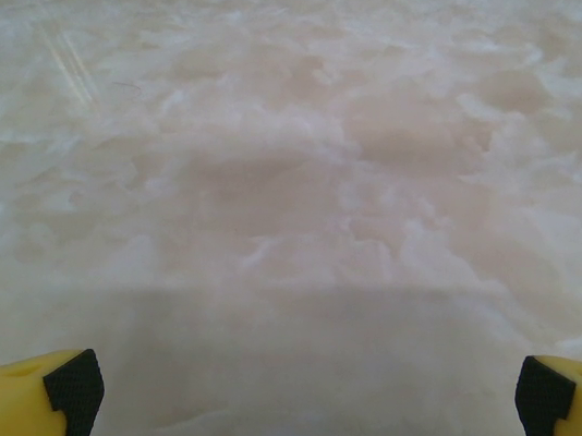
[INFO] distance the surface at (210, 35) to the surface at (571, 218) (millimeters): 218
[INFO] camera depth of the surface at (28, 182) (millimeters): 197
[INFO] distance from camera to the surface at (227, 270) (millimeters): 166
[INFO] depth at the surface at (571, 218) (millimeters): 173
